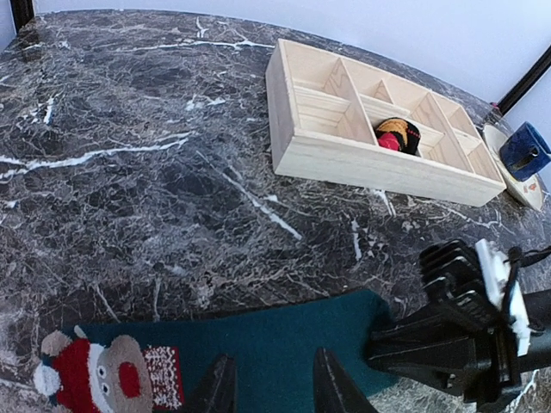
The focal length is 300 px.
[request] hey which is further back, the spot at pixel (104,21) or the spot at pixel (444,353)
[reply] the spot at pixel (104,21)
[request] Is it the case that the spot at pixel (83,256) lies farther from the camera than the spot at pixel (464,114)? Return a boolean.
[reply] false
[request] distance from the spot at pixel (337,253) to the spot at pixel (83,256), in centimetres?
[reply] 19.7 centimetres
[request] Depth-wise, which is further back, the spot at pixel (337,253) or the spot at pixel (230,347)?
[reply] the spot at pixel (337,253)
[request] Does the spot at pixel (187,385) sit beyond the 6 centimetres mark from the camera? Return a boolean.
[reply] true
